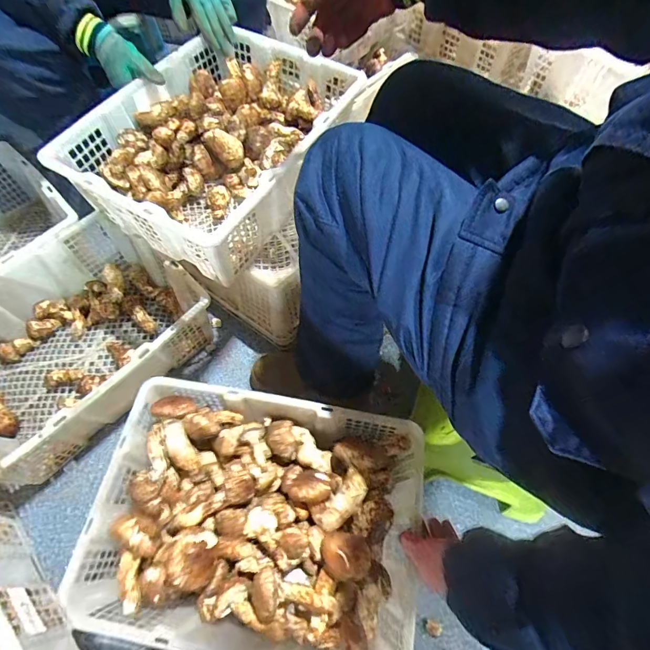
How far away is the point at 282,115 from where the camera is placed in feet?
2.746

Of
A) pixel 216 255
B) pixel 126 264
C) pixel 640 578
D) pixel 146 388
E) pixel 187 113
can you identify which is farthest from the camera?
pixel 126 264

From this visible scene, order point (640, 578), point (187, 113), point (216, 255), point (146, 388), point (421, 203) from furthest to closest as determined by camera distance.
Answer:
point (187, 113)
point (146, 388)
point (216, 255)
point (421, 203)
point (640, 578)

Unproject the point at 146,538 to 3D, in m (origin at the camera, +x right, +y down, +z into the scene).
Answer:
(-0.258, 0.308, 0.580)

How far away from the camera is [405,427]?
2.080 ft

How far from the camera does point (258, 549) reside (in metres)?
0.606

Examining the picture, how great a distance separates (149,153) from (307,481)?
62.1 centimetres

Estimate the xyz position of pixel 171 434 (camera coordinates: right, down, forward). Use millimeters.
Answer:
(-247, 177, 648)

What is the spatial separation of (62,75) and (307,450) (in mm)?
820

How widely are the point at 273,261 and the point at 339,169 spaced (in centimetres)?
30.8

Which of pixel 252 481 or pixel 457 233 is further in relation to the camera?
pixel 252 481

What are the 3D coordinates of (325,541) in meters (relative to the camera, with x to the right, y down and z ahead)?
(0.001, 0.311, 0.576)

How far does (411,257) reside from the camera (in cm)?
42.1

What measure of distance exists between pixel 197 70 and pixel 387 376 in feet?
2.354

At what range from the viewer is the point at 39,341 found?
0.858 m

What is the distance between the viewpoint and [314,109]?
77.3cm

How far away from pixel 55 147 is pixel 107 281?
0.335 meters

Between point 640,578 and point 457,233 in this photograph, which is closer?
point 640,578

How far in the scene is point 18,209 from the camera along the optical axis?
101.1 centimetres

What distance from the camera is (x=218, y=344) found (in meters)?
0.880

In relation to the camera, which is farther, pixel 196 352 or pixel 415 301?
pixel 196 352

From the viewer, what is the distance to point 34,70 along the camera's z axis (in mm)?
720

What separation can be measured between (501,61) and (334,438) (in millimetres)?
966
